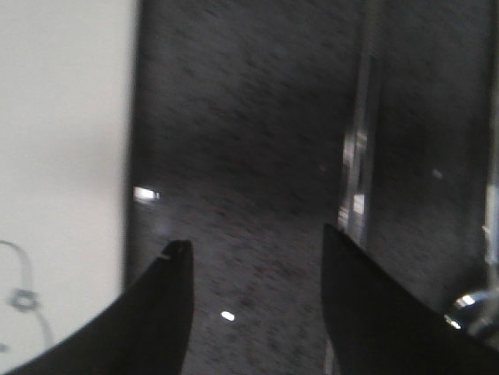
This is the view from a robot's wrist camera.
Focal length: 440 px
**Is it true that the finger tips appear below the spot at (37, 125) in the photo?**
Yes.

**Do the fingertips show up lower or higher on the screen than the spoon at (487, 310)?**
Higher.

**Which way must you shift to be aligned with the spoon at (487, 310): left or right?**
Right.

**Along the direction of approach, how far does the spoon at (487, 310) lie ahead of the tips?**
Around 0.070 metres.

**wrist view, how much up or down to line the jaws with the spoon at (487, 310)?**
Down: 0.071 metres.

